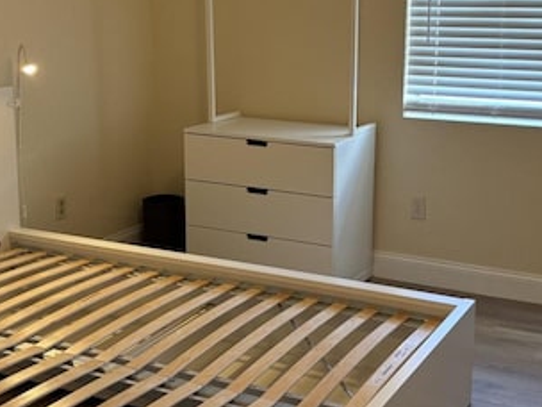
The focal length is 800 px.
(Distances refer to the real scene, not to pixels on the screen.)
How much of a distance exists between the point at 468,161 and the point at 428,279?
584 millimetres

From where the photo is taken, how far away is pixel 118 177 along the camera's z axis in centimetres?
410

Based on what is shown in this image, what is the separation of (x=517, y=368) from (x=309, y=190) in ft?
3.62

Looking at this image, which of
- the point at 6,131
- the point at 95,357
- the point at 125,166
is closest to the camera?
the point at 95,357

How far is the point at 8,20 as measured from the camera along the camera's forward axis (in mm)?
3338

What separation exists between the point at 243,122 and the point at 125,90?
65 centimetres

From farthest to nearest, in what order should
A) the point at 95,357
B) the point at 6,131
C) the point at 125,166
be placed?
the point at 125,166, the point at 6,131, the point at 95,357

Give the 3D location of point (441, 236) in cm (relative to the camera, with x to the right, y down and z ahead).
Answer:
(78, 15, 365)

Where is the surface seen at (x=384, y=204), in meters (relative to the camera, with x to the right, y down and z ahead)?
(0.53, 0.00, 3.75)

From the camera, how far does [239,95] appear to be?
4016 millimetres

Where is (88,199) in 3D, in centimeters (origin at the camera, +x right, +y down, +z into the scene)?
(-86, -3, 390)

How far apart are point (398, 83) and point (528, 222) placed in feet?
2.78

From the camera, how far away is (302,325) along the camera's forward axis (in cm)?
257

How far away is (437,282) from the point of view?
3.67m

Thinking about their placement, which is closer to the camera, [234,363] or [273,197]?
[234,363]

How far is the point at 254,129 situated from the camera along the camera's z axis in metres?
3.65

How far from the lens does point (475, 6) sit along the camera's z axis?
3416 mm

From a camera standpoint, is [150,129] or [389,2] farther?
[150,129]

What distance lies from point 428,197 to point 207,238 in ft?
3.35

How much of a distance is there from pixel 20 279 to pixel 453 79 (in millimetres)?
1978

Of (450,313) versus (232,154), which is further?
(232,154)

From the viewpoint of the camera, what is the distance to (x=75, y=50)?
371 centimetres

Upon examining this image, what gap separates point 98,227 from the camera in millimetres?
3996
